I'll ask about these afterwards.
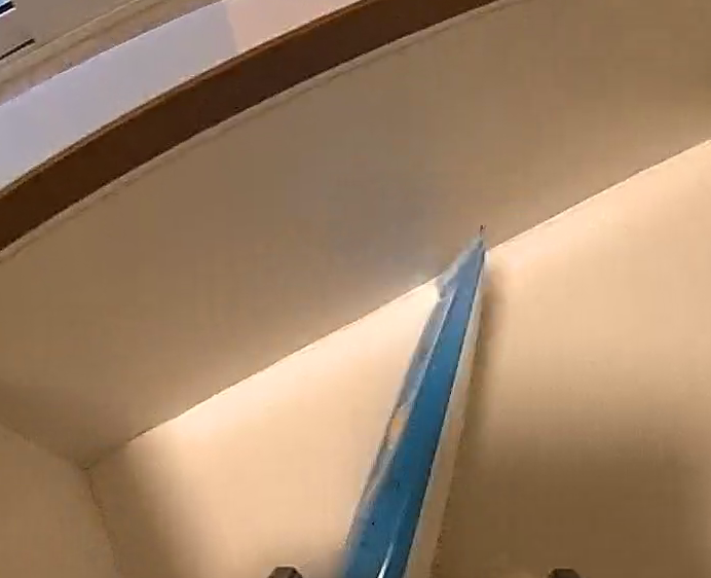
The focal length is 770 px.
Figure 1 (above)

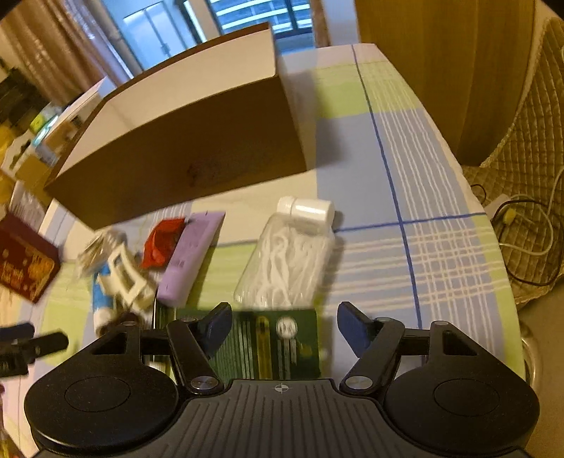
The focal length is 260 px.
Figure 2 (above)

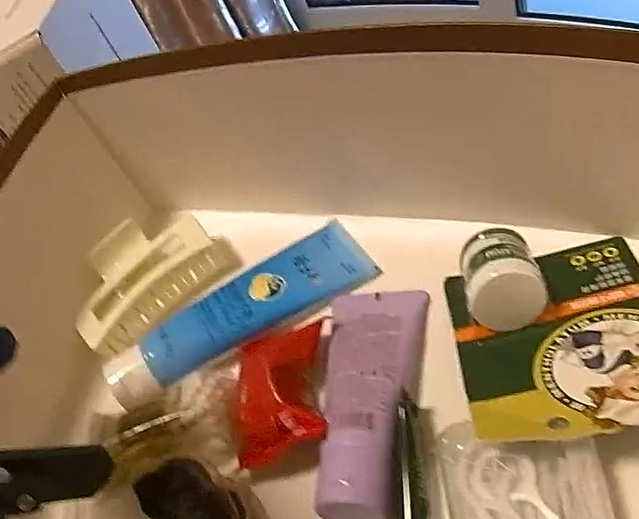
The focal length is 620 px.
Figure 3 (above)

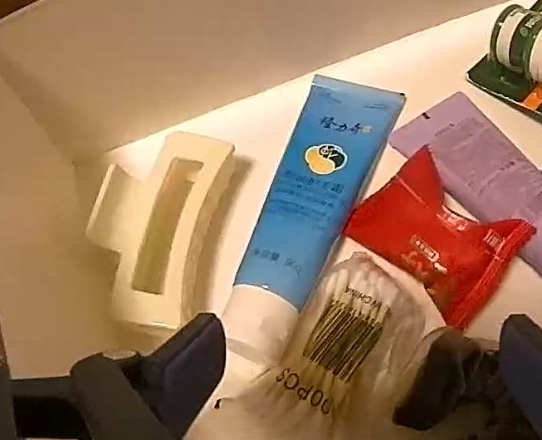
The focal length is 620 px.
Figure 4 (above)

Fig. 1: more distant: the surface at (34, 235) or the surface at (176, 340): the surface at (176, 340)
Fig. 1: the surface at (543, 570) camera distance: 0.194 metres
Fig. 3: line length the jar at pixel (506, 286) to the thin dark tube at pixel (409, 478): 0.083 metres
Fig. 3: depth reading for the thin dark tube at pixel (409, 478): 0.222 metres
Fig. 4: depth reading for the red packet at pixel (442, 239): 0.229 metres
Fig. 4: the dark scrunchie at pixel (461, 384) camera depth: 0.202 metres
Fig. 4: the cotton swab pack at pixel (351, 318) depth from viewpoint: 0.223 metres
